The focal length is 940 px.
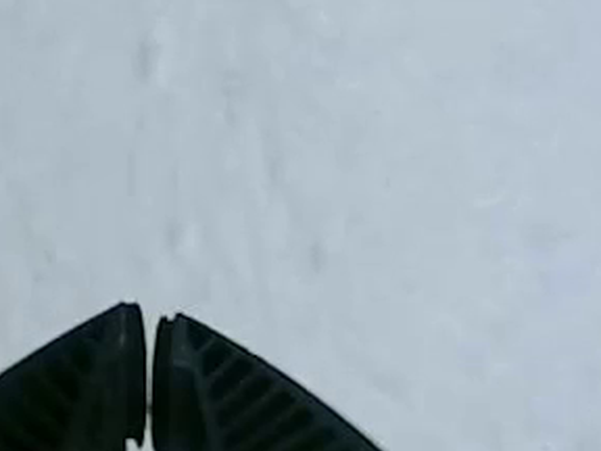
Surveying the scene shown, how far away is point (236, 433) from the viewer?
111mm

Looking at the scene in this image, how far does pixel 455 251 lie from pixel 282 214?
0.045m

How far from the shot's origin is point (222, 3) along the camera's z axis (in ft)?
0.838

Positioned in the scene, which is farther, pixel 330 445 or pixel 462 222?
pixel 462 222

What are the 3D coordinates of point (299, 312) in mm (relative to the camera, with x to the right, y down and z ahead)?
(0, 21, 233)

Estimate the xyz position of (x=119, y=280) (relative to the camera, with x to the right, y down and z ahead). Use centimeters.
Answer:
(-4.4, 1.4, 22.7)

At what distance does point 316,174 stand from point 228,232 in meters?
0.028

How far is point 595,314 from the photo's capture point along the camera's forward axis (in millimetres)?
247

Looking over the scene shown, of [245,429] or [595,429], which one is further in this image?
[595,429]

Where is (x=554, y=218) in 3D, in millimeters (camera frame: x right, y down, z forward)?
(66, -2, 253)

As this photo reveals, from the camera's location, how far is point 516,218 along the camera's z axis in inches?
9.90

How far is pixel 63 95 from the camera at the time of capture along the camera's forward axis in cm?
23.9

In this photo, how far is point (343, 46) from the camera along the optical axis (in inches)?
10.16

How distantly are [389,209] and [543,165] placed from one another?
0.146 ft

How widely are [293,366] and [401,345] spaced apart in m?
0.028

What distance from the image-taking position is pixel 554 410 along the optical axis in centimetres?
23.7

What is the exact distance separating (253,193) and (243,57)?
39 millimetres

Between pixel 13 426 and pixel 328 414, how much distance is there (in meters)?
0.037

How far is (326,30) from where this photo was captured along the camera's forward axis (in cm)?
25.8

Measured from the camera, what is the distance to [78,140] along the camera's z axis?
0.236 metres
